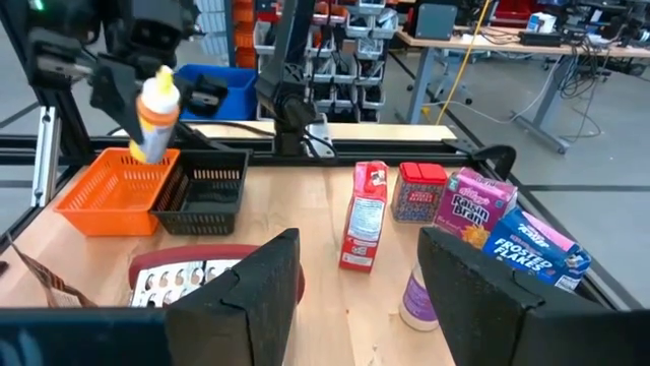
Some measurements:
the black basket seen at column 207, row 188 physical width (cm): 12
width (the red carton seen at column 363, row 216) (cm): 4
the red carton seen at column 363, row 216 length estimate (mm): 142
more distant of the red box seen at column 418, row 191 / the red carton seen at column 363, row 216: red box
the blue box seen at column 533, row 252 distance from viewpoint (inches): 13
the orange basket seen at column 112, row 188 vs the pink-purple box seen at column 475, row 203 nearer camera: pink-purple box
